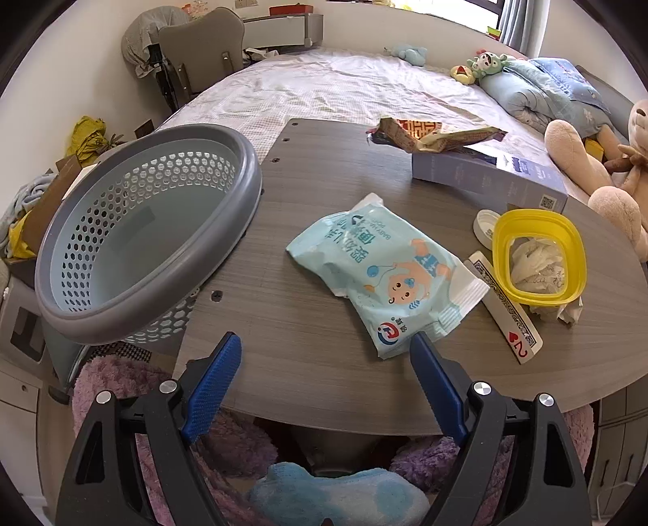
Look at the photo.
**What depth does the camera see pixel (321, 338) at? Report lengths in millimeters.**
Somewhere near 136 millimeters.

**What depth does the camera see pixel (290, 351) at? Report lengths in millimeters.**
Somewhere near 132 millimeters.

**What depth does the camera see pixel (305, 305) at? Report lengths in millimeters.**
Somewhere near 146 millimeters.

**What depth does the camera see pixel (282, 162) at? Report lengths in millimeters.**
Somewhere near 217 millimeters.

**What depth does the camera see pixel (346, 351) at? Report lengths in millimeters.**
Somewhere near 133 millimeters.

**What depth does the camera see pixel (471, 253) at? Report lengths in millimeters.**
Somewhere near 170 millimeters.

